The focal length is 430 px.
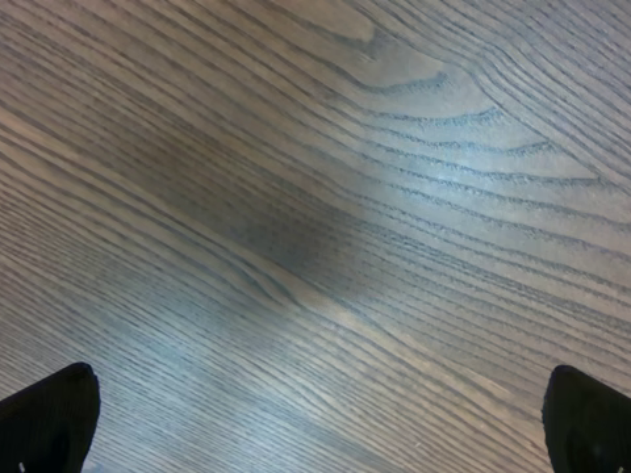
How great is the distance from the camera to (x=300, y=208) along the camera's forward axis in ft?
0.707

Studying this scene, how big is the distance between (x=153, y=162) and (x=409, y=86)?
130 mm

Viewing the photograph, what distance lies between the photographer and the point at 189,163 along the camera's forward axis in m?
0.211

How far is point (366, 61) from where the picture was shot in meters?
0.200

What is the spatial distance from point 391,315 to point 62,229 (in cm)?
17.7

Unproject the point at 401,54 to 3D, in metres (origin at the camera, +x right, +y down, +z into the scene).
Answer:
(0.040, -0.085, 0.199)

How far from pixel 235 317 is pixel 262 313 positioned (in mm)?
14

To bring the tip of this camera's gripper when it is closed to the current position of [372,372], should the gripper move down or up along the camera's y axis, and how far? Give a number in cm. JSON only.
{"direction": "down", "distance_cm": 4.1}

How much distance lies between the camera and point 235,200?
21.5cm

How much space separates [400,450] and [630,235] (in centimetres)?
17.1

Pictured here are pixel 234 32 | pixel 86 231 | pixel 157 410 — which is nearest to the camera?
pixel 234 32

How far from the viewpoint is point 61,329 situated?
230 millimetres

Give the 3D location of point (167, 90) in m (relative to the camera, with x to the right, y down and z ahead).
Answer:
(-0.070, -0.070, 0.203)

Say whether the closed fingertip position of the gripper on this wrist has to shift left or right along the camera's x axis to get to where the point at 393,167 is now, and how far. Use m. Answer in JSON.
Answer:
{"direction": "right", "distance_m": 0.039}

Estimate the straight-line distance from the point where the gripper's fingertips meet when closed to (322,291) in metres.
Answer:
0.131

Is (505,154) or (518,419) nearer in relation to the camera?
(505,154)

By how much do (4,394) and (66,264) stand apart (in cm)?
9.0

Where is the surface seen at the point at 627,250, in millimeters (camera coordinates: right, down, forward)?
(163, 7, 221)

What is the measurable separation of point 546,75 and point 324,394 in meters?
0.200

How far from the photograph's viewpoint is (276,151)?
20.9 centimetres

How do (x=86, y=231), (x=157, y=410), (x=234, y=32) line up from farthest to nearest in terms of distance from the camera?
(x=157, y=410) > (x=86, y=231) > (x=234, y=32)

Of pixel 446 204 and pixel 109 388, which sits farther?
pixel 109 388

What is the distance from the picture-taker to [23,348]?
23.3 centimetres

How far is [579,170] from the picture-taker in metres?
0.211

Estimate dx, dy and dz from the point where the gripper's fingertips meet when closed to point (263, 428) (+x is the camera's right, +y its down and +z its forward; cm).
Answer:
(-2.9, 7.7, 14.9)

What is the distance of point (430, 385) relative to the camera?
0.781ft
